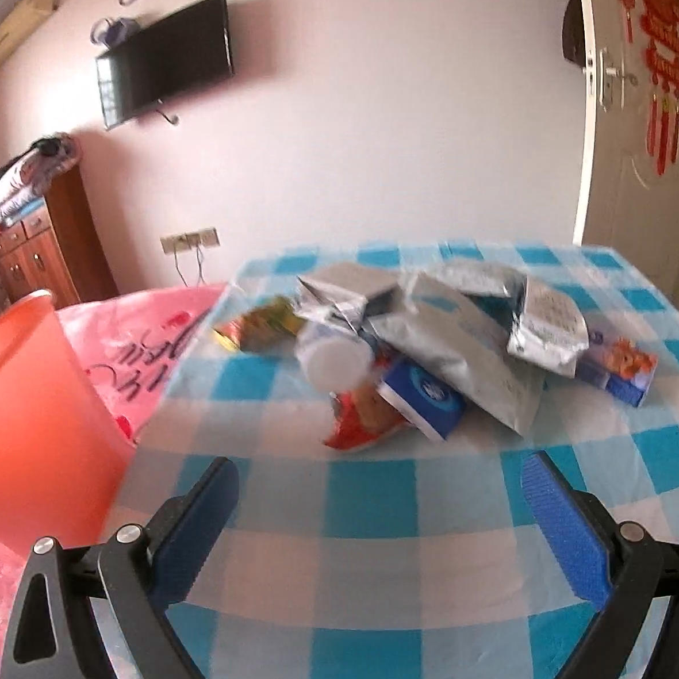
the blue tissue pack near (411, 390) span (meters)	0.06
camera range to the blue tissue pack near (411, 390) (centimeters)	22
